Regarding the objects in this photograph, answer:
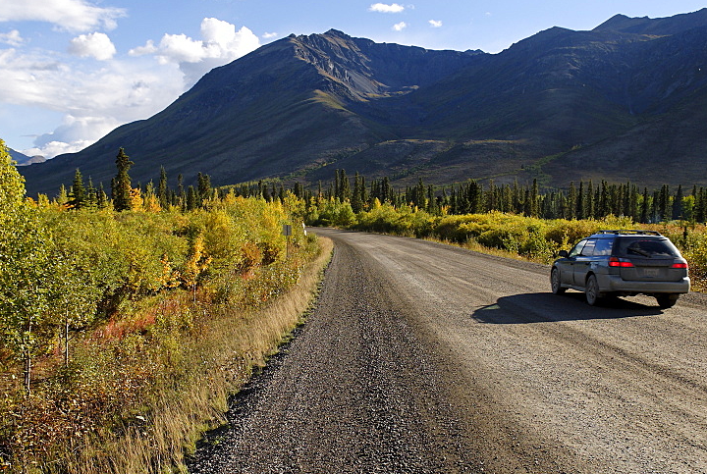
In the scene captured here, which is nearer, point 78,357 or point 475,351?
point 475,351

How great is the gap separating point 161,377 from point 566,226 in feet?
100

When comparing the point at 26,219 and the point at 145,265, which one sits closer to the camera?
the point at 26,219

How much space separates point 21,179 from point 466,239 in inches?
1333

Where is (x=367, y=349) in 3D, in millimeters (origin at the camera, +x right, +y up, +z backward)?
(245, -1962, -8352)

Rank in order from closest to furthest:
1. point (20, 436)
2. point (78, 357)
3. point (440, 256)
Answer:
point (20, 436)
point (78, 357)
point (440, 256)

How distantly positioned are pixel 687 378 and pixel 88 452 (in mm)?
7396

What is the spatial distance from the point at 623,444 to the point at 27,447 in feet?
23.0

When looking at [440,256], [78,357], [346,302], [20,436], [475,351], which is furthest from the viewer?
[440,256]

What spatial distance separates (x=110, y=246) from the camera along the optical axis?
13.0 meters

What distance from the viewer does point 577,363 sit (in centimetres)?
706

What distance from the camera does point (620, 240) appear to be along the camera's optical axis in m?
11.2

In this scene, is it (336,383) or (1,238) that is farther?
(1,238)

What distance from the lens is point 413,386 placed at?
21.0ft

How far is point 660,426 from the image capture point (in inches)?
191

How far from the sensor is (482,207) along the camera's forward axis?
74703 mm

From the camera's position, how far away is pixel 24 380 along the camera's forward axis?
31.3ft

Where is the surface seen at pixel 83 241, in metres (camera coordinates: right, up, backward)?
(-6.29, -0.14, -11.37)

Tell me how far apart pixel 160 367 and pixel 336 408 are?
4.47 metres

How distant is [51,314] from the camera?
9.24m

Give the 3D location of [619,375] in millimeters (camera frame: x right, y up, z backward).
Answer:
(3514, -1845, -6450)

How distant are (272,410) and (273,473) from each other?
1557 mm

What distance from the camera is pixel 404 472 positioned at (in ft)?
13.4
